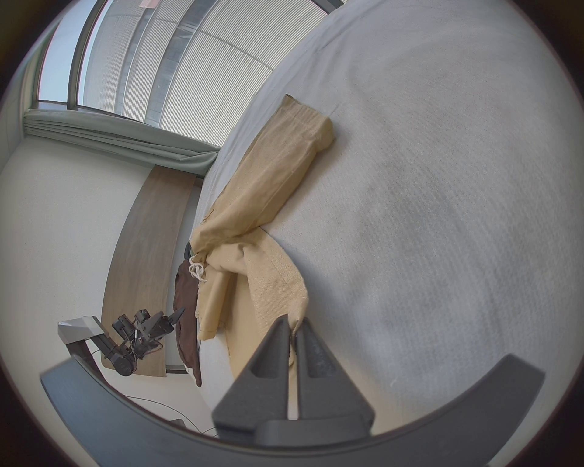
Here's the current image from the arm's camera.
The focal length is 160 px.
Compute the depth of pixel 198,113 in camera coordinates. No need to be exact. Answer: ~86 cm.
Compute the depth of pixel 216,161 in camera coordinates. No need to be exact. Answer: ~99 cm.
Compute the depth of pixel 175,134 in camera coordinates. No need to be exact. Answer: ~87 cm.
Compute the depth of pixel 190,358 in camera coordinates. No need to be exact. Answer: ~36 cm.
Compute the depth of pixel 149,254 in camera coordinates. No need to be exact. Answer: ~77 cm.
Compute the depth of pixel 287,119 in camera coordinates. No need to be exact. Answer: ~21 cm.
